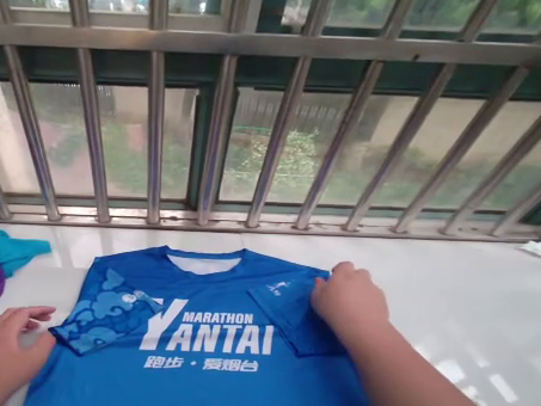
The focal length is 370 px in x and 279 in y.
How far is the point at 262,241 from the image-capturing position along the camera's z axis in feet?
2.510

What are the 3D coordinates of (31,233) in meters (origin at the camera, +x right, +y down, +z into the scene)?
(-0.467, 0.076, 0.642)

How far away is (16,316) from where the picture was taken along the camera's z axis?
0.393 meters

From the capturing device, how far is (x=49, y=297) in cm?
72.4

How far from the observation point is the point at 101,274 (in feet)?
1.865

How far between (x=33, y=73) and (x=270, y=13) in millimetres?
381

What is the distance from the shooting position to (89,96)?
20.36 inches

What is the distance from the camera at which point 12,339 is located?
35.6cm

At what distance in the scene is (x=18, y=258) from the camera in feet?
1.798

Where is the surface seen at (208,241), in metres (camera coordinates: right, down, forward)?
(-0.125, 0.104, 0.743)

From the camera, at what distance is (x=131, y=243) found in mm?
760

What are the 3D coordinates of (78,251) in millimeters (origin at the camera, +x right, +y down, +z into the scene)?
(-424, 143, 747)

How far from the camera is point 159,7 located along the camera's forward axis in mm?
464
